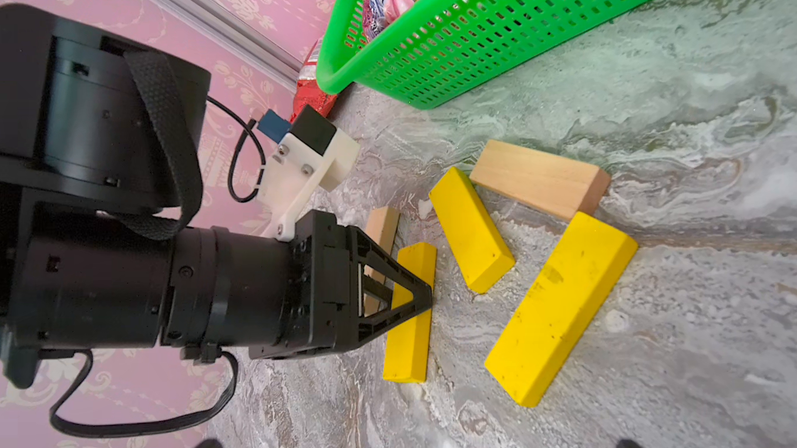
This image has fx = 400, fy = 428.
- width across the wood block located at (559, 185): 3.0 centimeters
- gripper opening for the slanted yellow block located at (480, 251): 3.2 centimeters
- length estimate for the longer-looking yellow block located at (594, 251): 8.9 centimeters
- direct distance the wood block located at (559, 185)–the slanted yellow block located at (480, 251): 5.8 centimeters
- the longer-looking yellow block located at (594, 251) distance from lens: 18.6 centimeters
